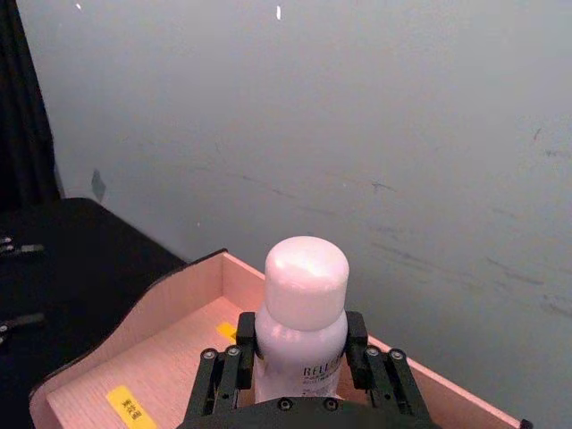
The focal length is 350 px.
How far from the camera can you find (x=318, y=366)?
0.143 m

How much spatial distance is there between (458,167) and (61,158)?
885 mm

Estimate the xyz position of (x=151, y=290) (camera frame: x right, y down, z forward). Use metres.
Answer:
(-0.115, 0.066, 0.305)

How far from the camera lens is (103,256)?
0.583 metres

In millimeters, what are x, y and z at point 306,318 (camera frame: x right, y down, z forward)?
(9, 40, 136)

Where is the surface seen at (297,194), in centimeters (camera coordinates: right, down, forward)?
(1.5, -2.3, 39.3)

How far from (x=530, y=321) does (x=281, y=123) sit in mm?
288

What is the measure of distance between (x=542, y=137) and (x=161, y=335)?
0.342m

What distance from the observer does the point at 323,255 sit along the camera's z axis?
0.456ft

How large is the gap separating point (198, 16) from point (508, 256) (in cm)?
40.4

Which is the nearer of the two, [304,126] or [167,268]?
[304,126]

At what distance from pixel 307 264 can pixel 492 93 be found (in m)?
0.207

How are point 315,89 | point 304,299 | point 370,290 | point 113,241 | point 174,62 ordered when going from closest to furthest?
point 304,299 → point 315,89 → point 370,290 → point 174,62 → point 113,241

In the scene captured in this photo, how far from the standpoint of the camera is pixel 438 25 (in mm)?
256

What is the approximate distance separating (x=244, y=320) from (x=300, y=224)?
0.256m

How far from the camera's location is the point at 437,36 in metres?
0.258

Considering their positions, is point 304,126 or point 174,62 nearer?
point 304,126

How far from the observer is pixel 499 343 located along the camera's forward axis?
0.296 meters

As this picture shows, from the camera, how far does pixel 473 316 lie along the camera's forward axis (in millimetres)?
305

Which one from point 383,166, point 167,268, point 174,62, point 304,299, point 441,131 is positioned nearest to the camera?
point 304,299

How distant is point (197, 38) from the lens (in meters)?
0.421

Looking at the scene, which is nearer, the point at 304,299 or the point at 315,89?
the point at 304,299

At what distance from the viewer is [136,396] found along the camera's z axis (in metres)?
0.266
